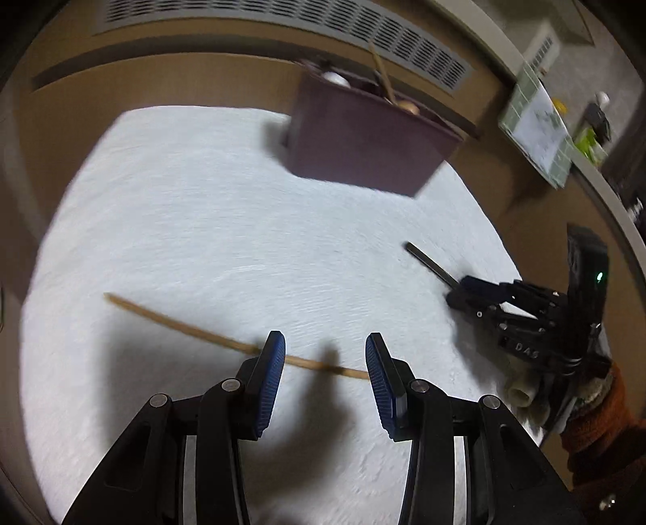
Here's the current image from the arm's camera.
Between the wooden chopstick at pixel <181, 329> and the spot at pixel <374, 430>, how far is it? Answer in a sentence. A string stretched from the spot at pixel <374, 430> to the wooden chopstick at pixel <181, 329> would measure 13.1 centimeters.
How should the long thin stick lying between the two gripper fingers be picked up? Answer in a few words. Grip gently near its middle
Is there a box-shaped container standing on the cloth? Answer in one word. Yes
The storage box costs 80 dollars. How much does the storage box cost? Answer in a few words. 80 dollars
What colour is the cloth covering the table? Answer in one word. White
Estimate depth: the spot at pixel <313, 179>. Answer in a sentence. The z-distance from the camera to the spot at pixel <313, 179> is 24.2 centimeters.
